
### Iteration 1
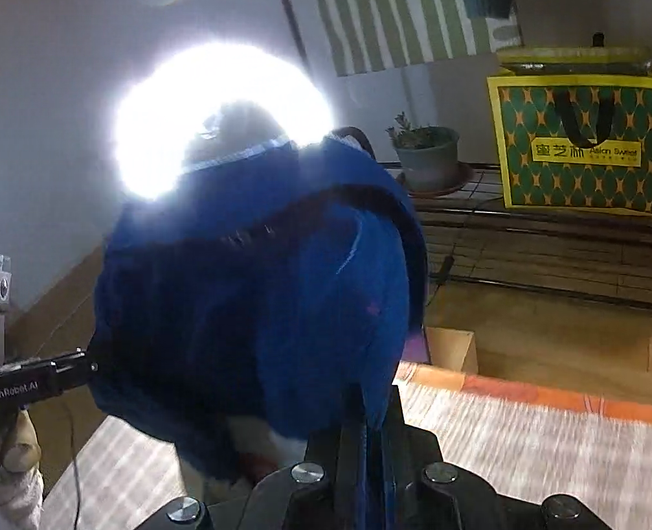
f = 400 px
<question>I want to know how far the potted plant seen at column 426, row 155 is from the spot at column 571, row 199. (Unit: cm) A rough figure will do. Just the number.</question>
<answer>33</answer>
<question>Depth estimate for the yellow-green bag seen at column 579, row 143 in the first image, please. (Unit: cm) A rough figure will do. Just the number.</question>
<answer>57</answer>

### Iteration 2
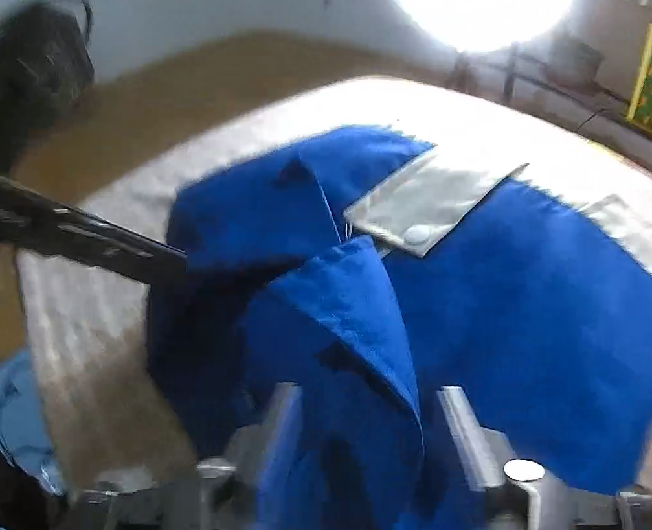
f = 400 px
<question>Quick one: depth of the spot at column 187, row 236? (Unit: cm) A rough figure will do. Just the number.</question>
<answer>23</answer>
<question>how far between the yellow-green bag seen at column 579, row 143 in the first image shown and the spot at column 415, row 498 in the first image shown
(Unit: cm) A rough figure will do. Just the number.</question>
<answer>71</answer>
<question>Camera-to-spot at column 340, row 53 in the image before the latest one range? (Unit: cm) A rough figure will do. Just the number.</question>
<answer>78</answer>
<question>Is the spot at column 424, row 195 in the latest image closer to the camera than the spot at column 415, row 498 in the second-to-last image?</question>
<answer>nope</answer>
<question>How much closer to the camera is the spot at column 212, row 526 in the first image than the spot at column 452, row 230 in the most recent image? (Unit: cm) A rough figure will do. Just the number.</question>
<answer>18</answer>
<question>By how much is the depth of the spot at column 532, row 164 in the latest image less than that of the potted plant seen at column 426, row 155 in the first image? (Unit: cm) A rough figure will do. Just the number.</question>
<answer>48</answer>
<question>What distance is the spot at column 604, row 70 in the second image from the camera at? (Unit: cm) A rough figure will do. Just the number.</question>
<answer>75</answer>
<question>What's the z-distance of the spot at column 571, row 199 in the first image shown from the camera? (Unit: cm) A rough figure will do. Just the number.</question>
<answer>64</answer>
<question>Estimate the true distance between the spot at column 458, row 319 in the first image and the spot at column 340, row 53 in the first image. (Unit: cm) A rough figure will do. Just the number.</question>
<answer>65</answer>
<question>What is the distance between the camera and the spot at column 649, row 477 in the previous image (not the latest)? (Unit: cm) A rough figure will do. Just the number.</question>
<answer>20</answer>
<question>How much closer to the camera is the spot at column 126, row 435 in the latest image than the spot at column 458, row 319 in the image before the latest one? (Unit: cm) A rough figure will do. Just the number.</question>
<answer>63</answer>
